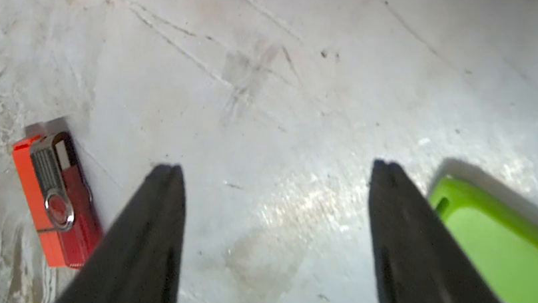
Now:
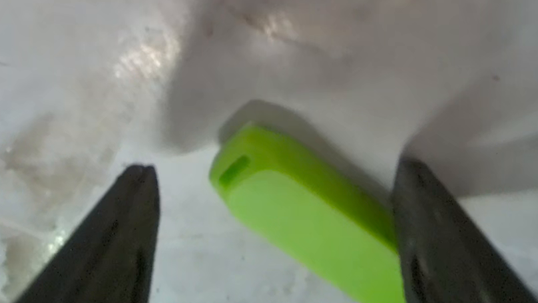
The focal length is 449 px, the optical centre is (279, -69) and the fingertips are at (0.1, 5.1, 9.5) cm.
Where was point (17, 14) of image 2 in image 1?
[252, 155]
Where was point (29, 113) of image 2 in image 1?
[247, 225]
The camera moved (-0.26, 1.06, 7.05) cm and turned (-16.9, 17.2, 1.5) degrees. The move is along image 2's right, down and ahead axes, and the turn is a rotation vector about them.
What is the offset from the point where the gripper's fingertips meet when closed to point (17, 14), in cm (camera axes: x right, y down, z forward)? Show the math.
Match in image 1: (252, 155)
Lens distortion: small
Corrected for the turn = (252, 155) rotated by (16.9, -17.2, -1.5) degrees = (123, 17)
Disparity in x = 123 - 17 = 106 px
Pixels from centre = 123 - 279 = -156 px
Depth = (focal length * move right - pixels from centre * move ahead) / disparity = (449 * (-0.26) - (-156) * 7.05) / 106 = (-116.74 - (-1099.8)) / 106 = 983.06 / 106 = 9.3 cm
Right of the camera = (x - centre x) * depth / focal length = (17 - 279) * 9.3 / 449 = -5.4 cm
Down from the camera = (y - centre y) * depth / focal length = (14 - (-69)) * 9.3 / 449 = 1.7 cm
From the fingertips = (right, down, depth) - fingertips = (-5.4, 1.7, 9.3) - (0.1, 5.1, 9.5) = (-5.5, -3.4, -0.2) cm
Would the fingertips close on that exact spot? no
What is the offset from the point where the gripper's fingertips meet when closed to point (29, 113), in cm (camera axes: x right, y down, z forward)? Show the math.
Match in image 1: (247, 225)
Lens distortion: small
Corrected for the turn = (247, 225) rotated by (16.9, -17.2, -1.5) degrees = (123, 76)
Disparity in x = 123 - 29 = 94 px
Pixels from centre = 123 - 279 = -156 px
Depth = (focal length * move right - pixels from centre * move ahead) / disparity = (449 * (-0.26) - (-156) * 7.05) / 94 = (-116.74 - (-1099.8)) / 94 = 983.06 / 94 = 10.5 cm
Right of the camera ~ -5.8 cm
Down from the camera ~ 4.0 cm
From the fingertips = (right, down, depth) - fingertips = (-5.8, 4.0, 10.5) - (0.1, 5.1, 9.5) = (-5.9, -1.1, 1.0) cm
Would the fingertips close on that exact spot? no
